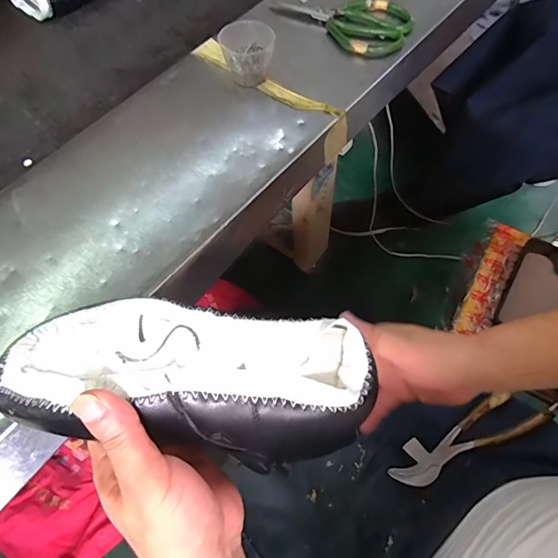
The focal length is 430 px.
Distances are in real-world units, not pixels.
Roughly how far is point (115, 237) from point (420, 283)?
0.849 metres

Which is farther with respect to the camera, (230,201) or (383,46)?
(383,46)

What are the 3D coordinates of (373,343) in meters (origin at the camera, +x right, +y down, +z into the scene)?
(0.073, 0.050, 0.337)

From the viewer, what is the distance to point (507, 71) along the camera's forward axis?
74.1cm

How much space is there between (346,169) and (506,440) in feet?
3.072

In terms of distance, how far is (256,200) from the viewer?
1.514ft

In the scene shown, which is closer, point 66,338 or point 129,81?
point 66,338

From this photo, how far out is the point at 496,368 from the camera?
33.7 cm

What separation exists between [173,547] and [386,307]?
0.949 meters

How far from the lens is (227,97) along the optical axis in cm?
52.7

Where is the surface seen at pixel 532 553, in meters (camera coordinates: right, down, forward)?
(0.166, 0.179, 0.284)

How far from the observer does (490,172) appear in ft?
2.840

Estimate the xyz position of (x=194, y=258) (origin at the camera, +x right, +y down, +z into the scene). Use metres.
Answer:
(-0.082, -0.020, 0.424)

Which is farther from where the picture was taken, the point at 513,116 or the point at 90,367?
the point at 513,116

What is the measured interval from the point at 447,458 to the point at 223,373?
30.8cm

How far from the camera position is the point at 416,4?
2.374 feet

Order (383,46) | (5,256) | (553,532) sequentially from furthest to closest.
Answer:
(383,46) → (5,256) → (553,532)

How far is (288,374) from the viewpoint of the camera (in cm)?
26.9

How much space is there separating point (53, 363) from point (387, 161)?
35.58 inches

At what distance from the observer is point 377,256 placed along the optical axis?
3.712 ft

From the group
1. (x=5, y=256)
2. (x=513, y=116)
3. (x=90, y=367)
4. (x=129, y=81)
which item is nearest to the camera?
(x=90, y=367)

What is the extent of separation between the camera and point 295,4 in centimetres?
59.2

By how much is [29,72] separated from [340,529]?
0.720 m
